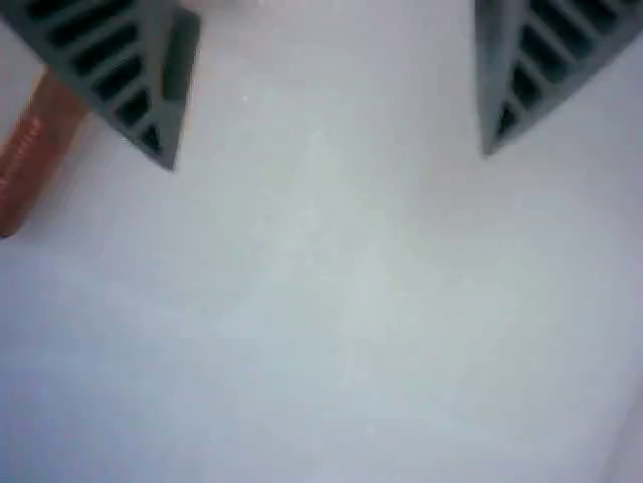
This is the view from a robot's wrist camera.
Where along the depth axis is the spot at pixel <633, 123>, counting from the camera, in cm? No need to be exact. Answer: ~18 cm.
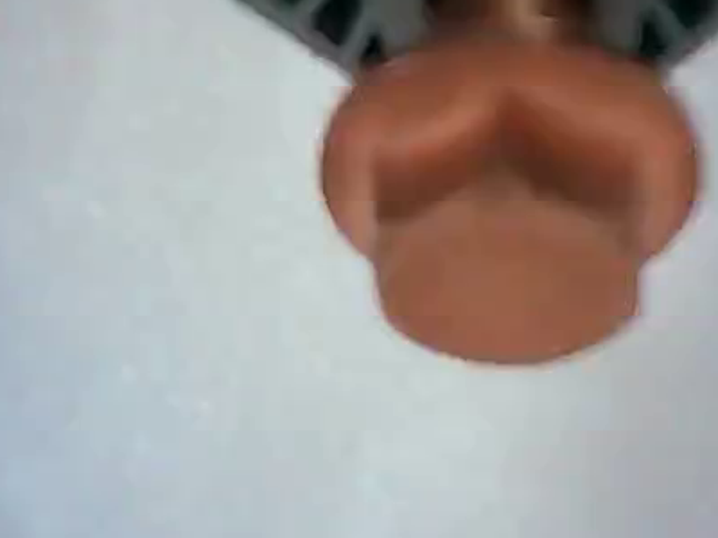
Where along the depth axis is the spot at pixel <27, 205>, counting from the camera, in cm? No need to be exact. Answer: ~17 cm.
